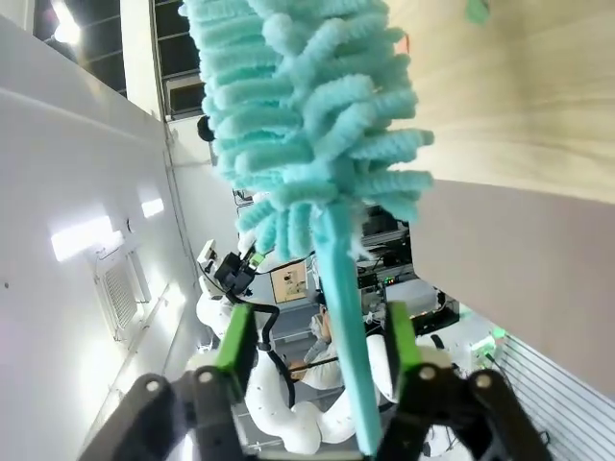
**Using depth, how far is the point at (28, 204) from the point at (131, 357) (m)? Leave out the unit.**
1.59

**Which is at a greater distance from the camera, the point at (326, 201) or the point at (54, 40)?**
point at (54, 40)

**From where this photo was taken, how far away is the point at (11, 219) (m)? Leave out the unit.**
1.47

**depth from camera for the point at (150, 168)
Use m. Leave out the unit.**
4.70

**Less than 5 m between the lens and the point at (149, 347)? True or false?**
True

